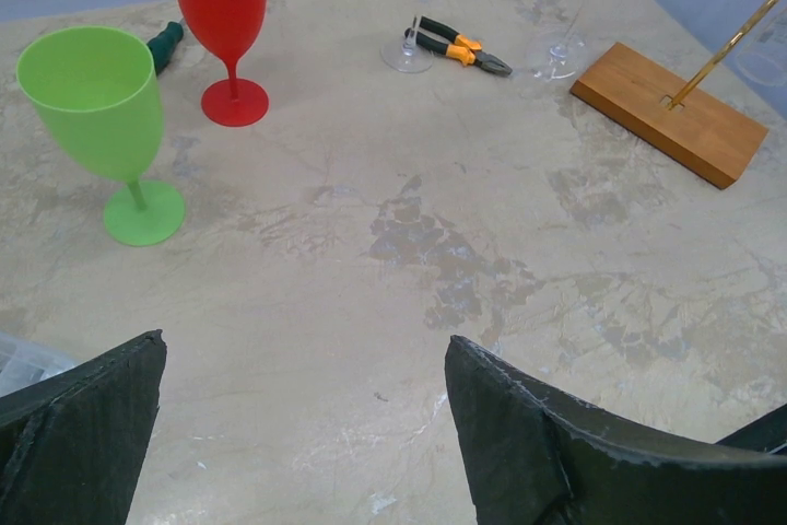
[request] The red goblet near (x=228, y=27) is fixed in place; which horizontal direction should the green goblet near (x=86, y=76) be shifted to reach it?
[reply] right
[request] Suppose the gripper extends 160 mm forward. Do the fingertips end up short of the point level with the red goblet near (x=228, y=27)? Yes or no?
[reply] yes
